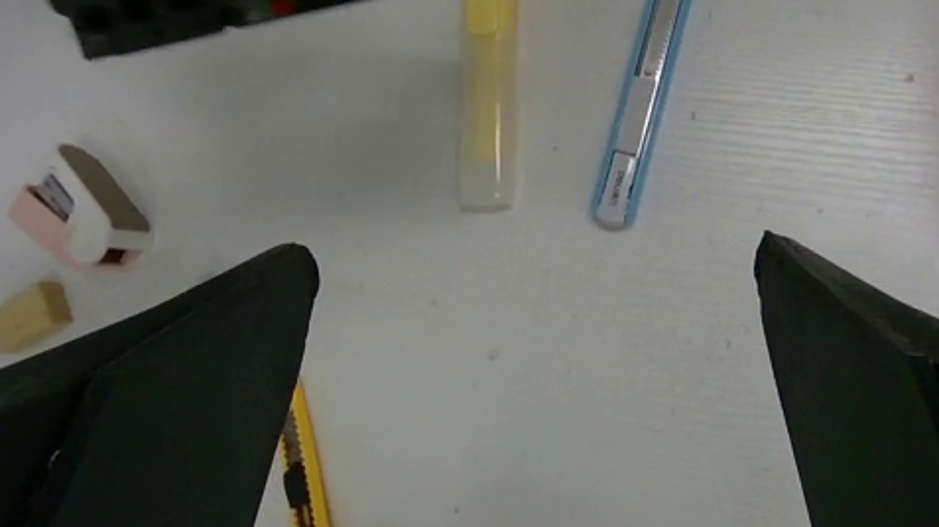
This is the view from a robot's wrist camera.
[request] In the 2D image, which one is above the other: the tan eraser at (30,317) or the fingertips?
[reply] In the 2D image, the fingertips are above the tan eraser at (30,317).
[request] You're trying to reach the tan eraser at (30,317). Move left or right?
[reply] In the photo, the tan eraser at (30,317) is found to the left of the gripper.
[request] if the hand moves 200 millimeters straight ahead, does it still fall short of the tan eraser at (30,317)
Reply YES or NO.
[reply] NO.
